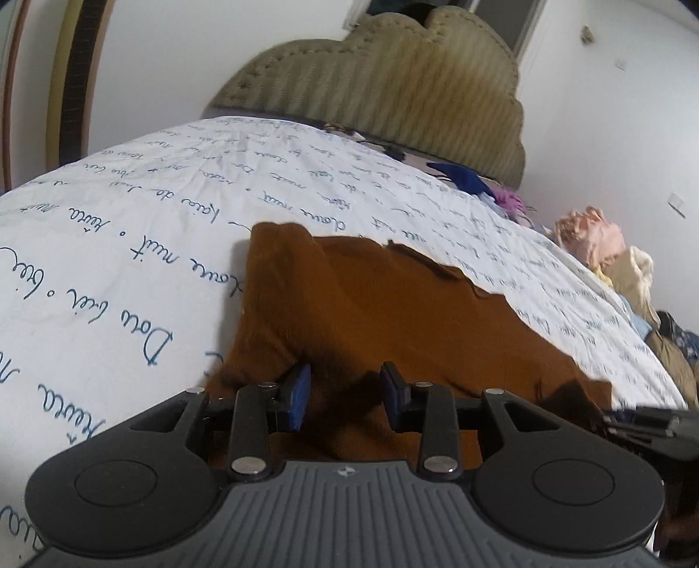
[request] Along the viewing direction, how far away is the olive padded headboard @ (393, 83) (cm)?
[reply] ~112.3 centimeters
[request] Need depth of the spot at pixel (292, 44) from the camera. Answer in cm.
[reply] ~85.4 centimeters
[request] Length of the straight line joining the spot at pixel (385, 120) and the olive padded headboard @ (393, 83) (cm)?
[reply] ~17.0 centimeters
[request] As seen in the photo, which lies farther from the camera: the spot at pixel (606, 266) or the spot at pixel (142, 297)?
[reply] the spot at pixel (606, 266)
